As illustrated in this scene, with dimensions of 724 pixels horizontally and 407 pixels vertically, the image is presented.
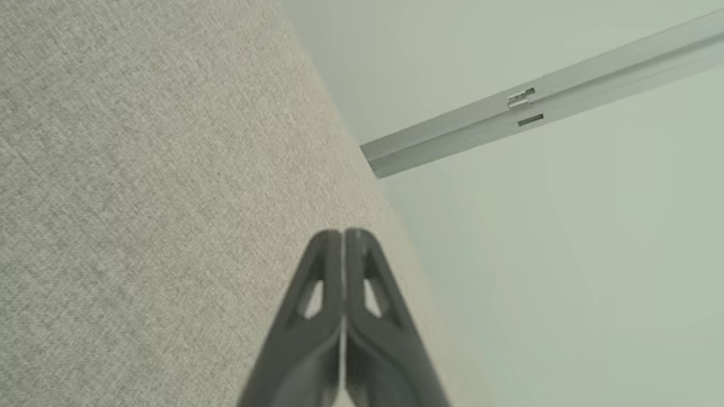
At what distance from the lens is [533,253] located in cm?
90.6

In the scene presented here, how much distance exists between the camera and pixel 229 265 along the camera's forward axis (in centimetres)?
23.9

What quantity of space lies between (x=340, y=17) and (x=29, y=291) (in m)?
0.630

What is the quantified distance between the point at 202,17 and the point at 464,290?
0.775 m

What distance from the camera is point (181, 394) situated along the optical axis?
19.4cm

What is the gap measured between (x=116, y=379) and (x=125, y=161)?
80 millimetres

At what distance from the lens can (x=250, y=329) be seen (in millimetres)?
239

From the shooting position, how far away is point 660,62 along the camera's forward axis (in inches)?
28.06

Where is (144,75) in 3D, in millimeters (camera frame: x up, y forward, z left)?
(54, 226, 91)

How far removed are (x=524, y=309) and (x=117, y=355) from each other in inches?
35.02

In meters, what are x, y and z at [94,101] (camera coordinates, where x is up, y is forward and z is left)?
(0.038, 0.196, 0.099)

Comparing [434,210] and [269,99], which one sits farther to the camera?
[434,210]

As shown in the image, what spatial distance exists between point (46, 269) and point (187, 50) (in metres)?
0.138

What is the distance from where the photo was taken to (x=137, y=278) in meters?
0.191

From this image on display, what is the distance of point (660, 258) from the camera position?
881 mm

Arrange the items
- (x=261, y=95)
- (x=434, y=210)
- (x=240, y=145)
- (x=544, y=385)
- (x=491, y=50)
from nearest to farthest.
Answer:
(x=240, y=145), (x=261, y=95), (x=491, y=50), (x=434, y=210), (x=544, y=385)

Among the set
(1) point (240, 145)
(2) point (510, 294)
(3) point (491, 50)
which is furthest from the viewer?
(2) point (510, 294)

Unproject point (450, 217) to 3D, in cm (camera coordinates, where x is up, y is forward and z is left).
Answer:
(-2.3, 88.6, -14.2)

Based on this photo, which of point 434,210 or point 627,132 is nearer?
point 627,132

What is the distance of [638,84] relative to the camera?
0.732 meters

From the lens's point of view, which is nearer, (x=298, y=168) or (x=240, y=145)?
(x=240, y=145)

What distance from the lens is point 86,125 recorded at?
0.623ft

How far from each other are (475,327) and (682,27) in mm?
580
